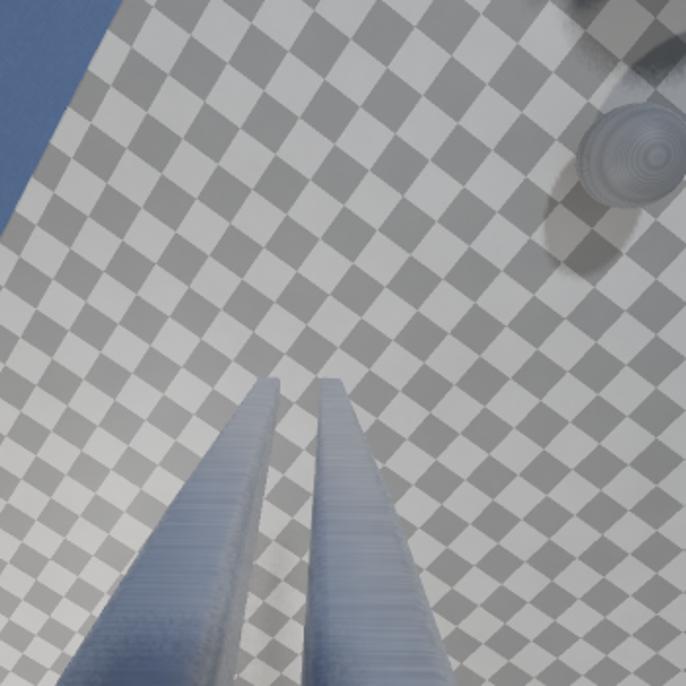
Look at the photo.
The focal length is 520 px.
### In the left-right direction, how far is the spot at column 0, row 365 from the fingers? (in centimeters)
left 17.9 centimeters

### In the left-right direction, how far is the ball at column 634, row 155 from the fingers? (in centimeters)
right 12.5 centimeters

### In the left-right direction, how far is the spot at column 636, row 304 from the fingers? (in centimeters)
right 15.7 centimeters

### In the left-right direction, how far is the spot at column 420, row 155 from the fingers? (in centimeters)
right 4.9 centimeters

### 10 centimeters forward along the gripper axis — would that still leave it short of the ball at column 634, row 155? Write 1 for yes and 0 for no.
0

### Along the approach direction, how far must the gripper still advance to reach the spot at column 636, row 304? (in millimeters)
109 millimeters

